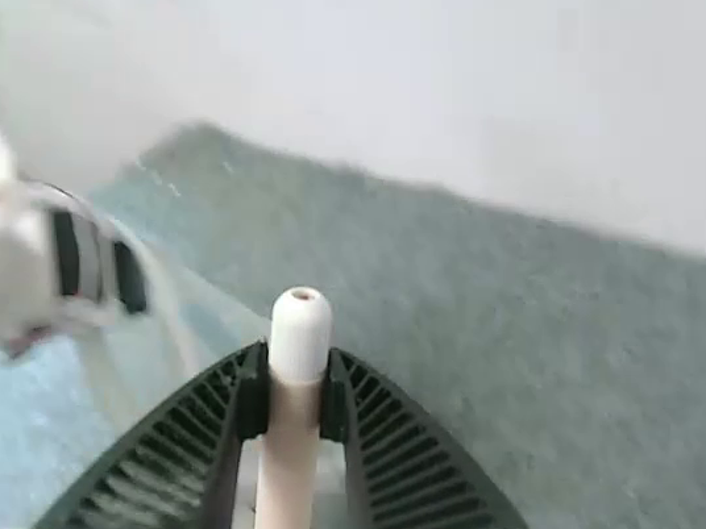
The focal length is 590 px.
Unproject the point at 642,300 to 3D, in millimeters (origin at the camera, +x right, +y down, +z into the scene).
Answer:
(208, 26, 434)

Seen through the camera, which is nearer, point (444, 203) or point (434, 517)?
point (434, 517)

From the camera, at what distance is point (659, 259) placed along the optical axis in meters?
0.459

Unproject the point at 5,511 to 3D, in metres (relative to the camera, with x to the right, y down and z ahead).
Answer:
(-0.246, 0.175, 0.416)

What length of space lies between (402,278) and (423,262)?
0.96 inches

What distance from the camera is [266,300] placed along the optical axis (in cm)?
51.9

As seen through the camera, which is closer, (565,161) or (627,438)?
(627,438)

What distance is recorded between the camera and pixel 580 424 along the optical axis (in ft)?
1.230

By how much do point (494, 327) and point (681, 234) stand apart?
6.36 inches

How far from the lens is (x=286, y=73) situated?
1.920ft

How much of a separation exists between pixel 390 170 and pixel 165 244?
244 mm

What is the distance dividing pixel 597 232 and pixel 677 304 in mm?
91

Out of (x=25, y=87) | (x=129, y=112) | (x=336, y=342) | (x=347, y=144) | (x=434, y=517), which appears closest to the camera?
(x=434, y=517)

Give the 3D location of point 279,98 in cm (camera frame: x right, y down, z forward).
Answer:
(-7.6, -17.2, 61.2)

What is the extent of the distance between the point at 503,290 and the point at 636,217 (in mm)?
118

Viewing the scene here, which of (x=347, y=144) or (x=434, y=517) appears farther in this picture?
(x=347, y=144)

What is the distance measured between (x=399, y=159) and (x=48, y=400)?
375mm

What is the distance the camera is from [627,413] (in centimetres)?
37.4

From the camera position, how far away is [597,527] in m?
0.331

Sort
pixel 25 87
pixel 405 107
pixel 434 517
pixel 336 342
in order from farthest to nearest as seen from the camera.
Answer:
pixel 25 87 → pixel 405 107 → pixel 336 342 → pixel 434 517

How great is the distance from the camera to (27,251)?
0.205 m

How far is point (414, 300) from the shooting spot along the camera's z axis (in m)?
0.480

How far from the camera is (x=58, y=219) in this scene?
212 millimetres
